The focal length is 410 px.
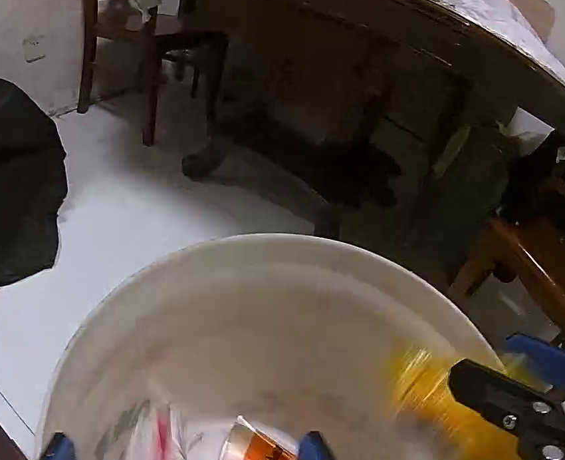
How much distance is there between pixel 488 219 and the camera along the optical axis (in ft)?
2.69

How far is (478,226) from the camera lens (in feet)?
4.12

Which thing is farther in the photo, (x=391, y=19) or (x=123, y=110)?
(x=123, y=110)

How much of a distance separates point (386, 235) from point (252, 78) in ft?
2.42

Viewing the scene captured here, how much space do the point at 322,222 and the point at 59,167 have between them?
78.5cm

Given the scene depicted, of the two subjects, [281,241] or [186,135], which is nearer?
[281,241]

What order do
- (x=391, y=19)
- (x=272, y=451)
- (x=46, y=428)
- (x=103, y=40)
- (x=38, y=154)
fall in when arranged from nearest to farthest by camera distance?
(x=46, y=428), (x=272, y=451), (x=391, y=19), (x=38, y=154), (x=103, y=40)

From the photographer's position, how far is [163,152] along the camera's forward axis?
1.36 metres

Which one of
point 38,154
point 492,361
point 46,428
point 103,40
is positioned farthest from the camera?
point 103,40

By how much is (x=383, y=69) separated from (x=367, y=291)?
57.6 centimetres

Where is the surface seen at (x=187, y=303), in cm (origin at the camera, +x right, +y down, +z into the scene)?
(-5.2, 4.0, 21.8)

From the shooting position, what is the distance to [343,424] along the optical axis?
0.28 metres

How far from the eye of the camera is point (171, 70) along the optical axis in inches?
75.38

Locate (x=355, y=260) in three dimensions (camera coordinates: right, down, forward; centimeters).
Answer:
(4.1, 1.6, 22.9)

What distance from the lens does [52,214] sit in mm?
978

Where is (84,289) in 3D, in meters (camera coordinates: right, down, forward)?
(-0.444, 0.125, 0.842)

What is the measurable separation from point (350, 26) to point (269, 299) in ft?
2.02

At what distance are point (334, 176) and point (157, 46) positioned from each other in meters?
0.70

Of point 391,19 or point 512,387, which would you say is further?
point 391,19

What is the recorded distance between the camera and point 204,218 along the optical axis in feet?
3.74

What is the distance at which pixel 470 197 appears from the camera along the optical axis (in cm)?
128.4

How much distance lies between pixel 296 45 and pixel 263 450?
70.6 centimetres

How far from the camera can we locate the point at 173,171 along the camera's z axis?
50.48 inches
